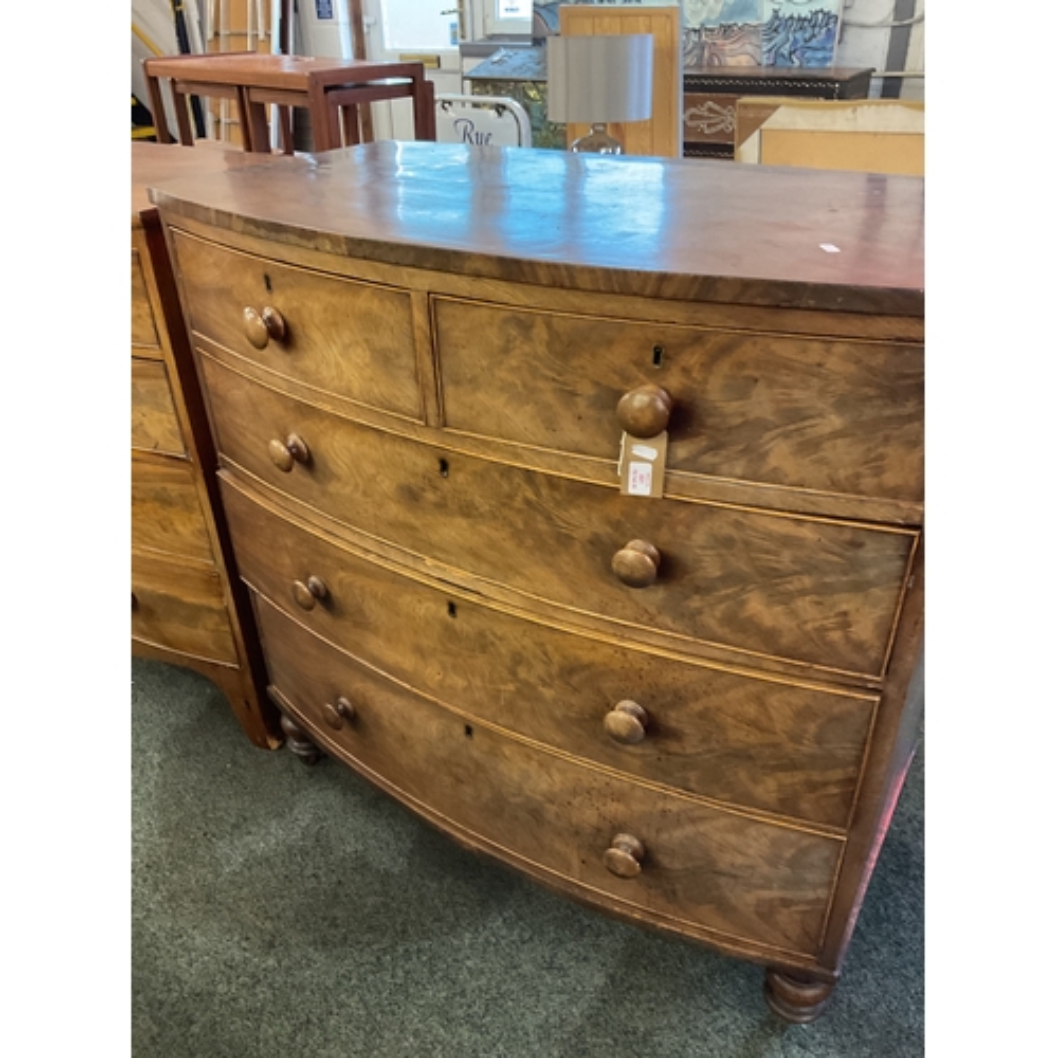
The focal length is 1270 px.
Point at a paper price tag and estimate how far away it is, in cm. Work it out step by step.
Location: (642, 464)
Edge pixels: (637, 494), (646, 439)
Span in the image = √((646 - 637)² + (494 - 439)²) = 56 px
Real span ≈ 6.9 cm
Distance from the camera = focal length · real span / span in the image = 1270 · 6.9 / 56 = 156.5 cm
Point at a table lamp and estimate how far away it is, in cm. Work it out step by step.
Location: (599, 83)
Edge pixels: (576, 151), (618, 34)
Span in the image = √((618 - 576)² + (151 - 34)²) = 124 px
Real span ≈ 33.9 cm
Distance from the camera = focal length · real span / span in the image = 1270 · 33.9 / 124 = 347.2 cm
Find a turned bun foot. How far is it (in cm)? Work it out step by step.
Location: (796, 995)
Edge pixels: (764, 984), (824, 1006)
Span in the image = √((824 - 764)² + (1006 - 984)²) = 64 px
Real span ≈ 9.5 cm
Distance from the camera = focal length · real span / span in the image = 1270 · 9.5 / 64 = 188.5 cm
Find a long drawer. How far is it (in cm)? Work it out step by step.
Location: (585, 536)
Edge pixels: (216, 434), (896, 618)
Span in the image = √((896 - 216)² + (618 - 434)²) = 704 px
Real span ≈ 92.6 cm
Distance from the camera = focal length · real span / span in the image = 1270 · 92.6 / 704 = 167.0 cm
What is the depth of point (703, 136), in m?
4.769
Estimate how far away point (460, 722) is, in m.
1.964
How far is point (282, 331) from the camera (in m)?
1.827
